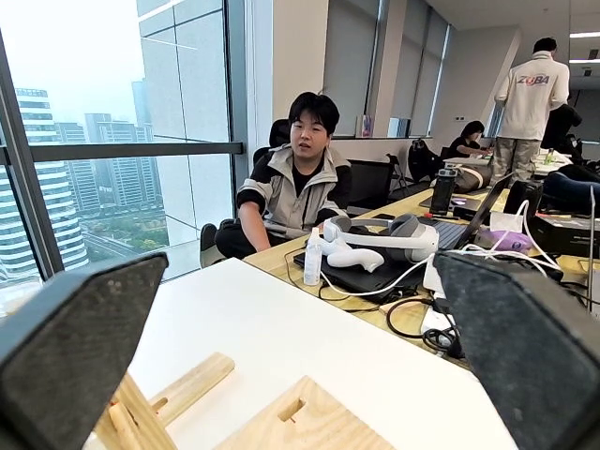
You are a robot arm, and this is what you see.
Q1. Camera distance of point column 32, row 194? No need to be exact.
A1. 113 centimetres.

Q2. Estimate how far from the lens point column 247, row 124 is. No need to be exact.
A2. 175 centimetres.

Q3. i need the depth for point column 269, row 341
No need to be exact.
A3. 48 centimetres.

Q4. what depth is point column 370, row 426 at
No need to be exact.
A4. 35 centimetres.

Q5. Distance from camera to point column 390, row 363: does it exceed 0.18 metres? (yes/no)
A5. Yes.

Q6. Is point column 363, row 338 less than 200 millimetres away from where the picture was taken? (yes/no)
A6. No.

